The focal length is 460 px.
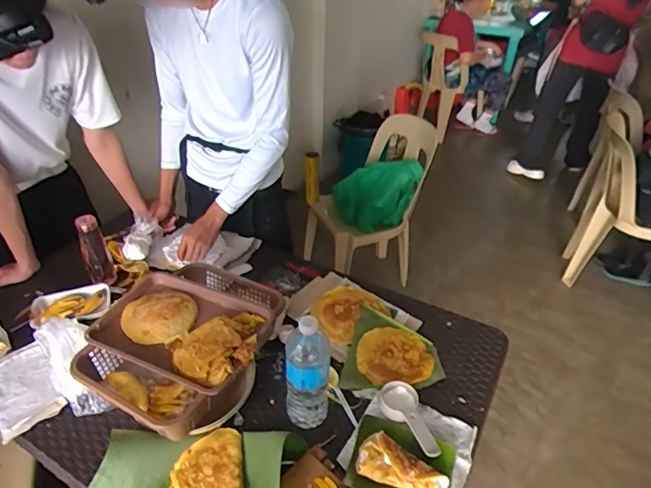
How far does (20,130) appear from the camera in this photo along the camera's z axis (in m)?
1.006

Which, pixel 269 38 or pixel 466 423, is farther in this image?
pixel 269 38

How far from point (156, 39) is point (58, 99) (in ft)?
0.920

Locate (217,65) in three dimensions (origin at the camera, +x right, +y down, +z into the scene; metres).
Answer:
(-0.262, -0.433, 1.110)

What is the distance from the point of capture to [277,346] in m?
0.997

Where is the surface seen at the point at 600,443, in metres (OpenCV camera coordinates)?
(0.931, 0.678, 1.646)

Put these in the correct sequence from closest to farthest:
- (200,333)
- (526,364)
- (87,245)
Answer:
1. (200,333)
2. (87,245)
3. (526,364)

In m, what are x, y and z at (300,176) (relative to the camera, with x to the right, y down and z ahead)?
(-0.148, -0.387, 2.668)

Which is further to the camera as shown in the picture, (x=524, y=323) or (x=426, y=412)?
(x=524, y=323)

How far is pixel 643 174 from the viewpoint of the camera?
1916 mm

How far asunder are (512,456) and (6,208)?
5.537ft

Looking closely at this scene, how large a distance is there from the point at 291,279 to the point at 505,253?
63.05 inches

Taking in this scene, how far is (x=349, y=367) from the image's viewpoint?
970 mm

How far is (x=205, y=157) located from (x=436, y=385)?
81.8 cm

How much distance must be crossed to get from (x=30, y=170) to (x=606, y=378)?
2061mm

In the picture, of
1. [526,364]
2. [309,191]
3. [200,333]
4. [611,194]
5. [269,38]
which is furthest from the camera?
[309,191]

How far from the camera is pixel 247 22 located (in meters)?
0.992

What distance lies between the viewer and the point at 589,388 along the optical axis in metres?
1.804

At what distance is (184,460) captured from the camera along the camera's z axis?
30.81 inches

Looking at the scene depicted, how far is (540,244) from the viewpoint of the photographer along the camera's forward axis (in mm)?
2486

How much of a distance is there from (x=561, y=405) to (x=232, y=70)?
5.253 ft

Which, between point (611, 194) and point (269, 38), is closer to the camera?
point (269, 38)

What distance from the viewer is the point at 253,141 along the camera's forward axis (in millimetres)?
1181
